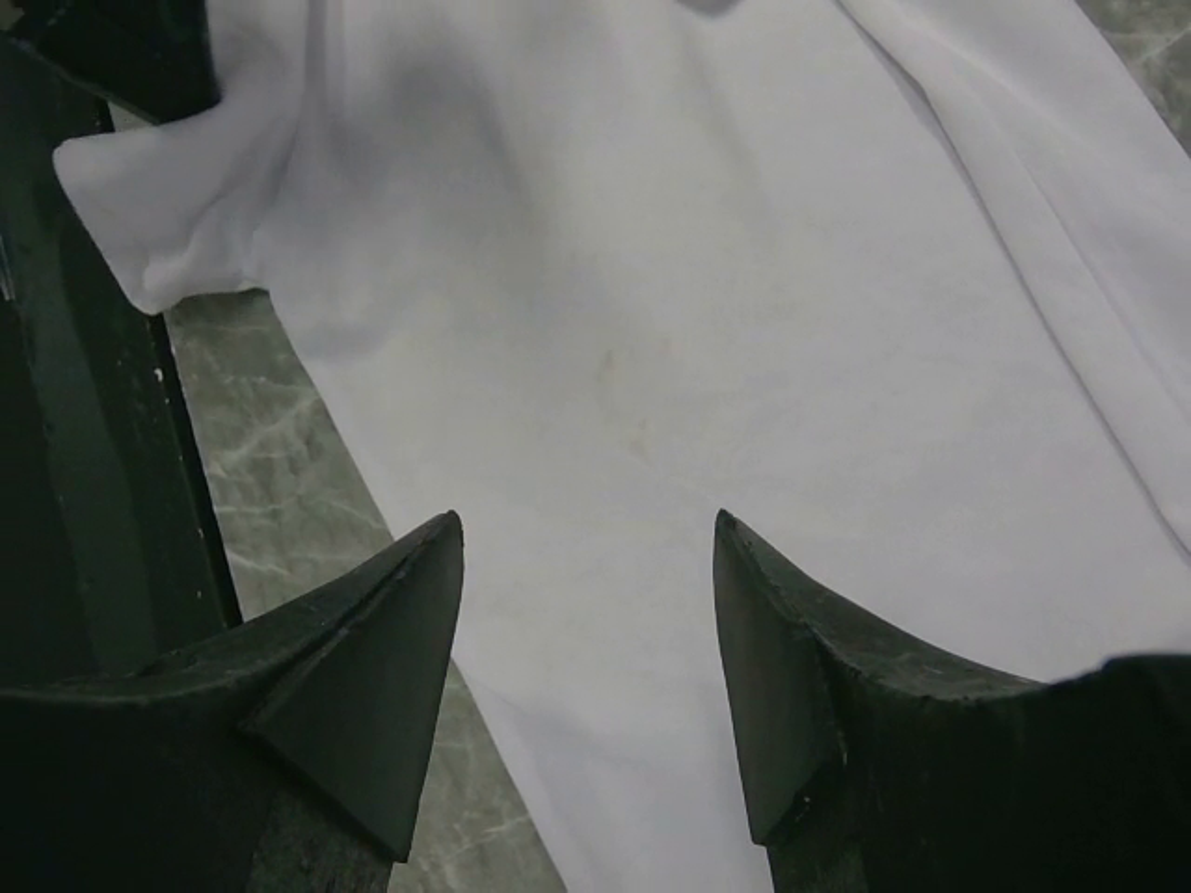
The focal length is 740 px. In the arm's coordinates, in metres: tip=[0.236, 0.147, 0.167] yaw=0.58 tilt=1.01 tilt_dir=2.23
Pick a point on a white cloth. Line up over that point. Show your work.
White cloth: at (618, 268)
Going straight down, the gripper lands at: (648, 536)
Offset right in the image ≈ -0.013 m
Offset up in the image ≈ 0.116 m
Image right, in the arm's axes = (cos(yaw), sin(yaw)) = (cos(0.58), sin(0.58)) = (0.836, 0.548)
Image up, in the arm's axes = (-sin(yaw), cos(yaw)) = (-0.548, 0.836)
Move = offset right · image right + offset up · image up = -0.013 · (0.836, 0.548) + 0.116 · (-0.548, 0.836) = (-0.074, 0.090) m
New position = tip + move = (0.236, 0.147) + (-0.074, 0.090) = (0.162, 0.237) m
Distance to move = √((-0.074)² + 0.090²) = 0.117 m
Lined up to begin with (within 0.02 m)? 0.117 ≥ 0.02, so no
